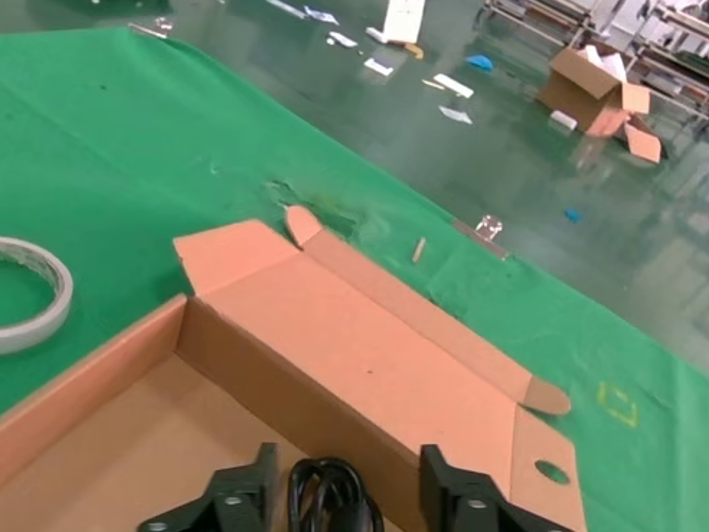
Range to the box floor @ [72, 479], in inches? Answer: 12 in or so.
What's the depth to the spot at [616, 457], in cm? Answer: Estimated at 49 cm.
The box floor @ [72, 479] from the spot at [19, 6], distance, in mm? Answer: Roughly 2733 mm.
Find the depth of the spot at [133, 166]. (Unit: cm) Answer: That's 53 cm.
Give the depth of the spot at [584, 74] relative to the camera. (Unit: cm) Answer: That's 388 cm.
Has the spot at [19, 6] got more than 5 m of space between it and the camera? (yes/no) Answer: No
